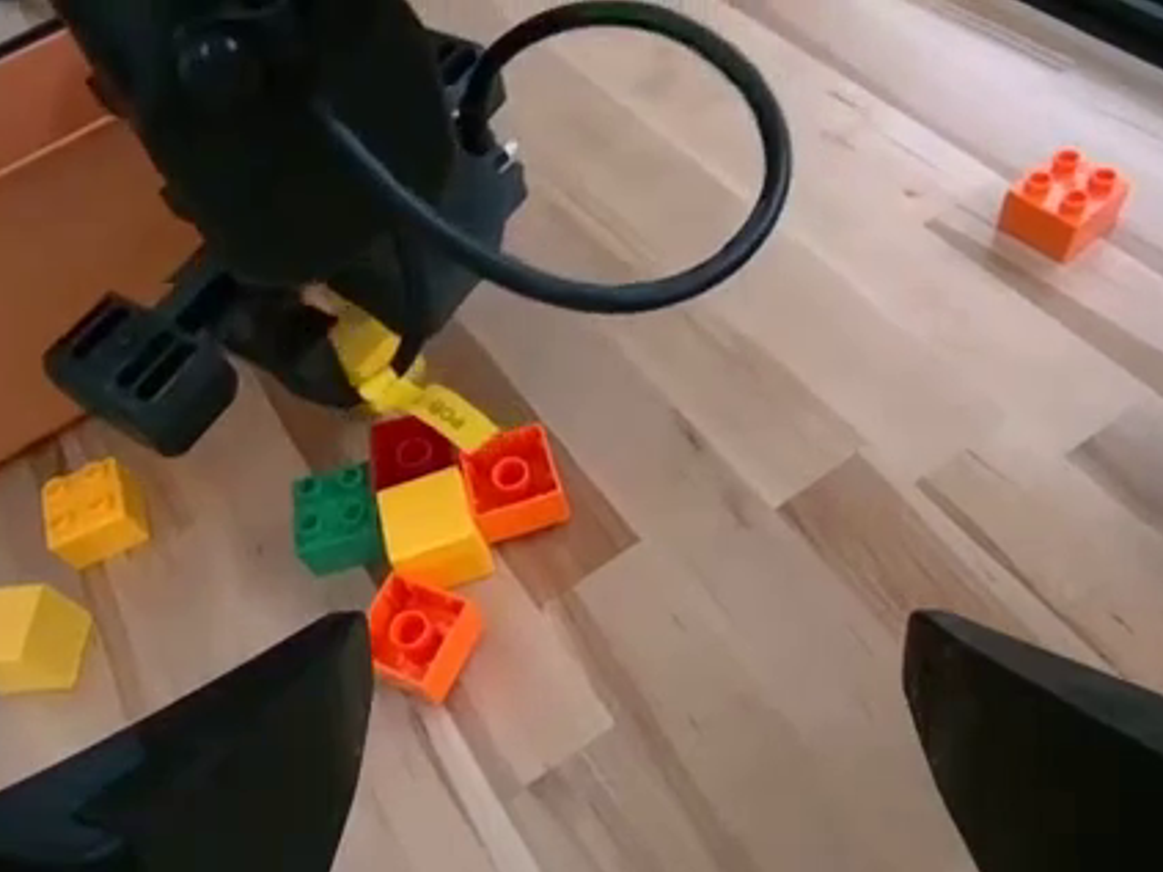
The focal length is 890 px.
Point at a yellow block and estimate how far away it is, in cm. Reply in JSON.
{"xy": [17, 642], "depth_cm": 30.4}
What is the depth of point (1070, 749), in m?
0.077
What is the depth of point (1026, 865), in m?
0.083
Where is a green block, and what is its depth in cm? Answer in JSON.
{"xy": [336, 529], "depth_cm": 31.8}
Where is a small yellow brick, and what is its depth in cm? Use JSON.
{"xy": [92, 502], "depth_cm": 34.1}
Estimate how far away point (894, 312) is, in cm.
34.9
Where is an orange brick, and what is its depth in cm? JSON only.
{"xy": [1070, 193], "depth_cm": 33.6}
